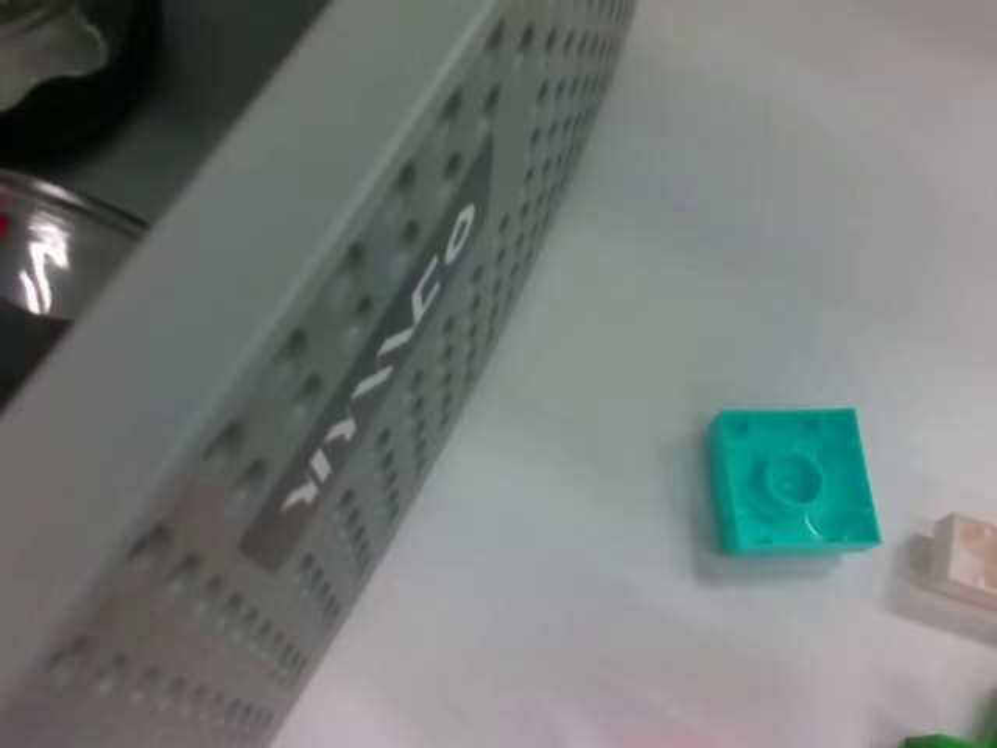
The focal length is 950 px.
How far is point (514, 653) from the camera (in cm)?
20.3
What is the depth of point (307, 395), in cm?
9.4
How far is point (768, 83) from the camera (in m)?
0.262
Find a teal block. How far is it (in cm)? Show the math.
Position in the image: (790, 479)
Opposite edges: (713, 484), (869, 480)
Apparent size = √((869 - 713)² + (484 - 480)²) = 156 px
Actual size ≈ 3.3 cm
Depth = focal length · actual size / apparent size = 950 · 3.3 / 156 = 20.1 cm
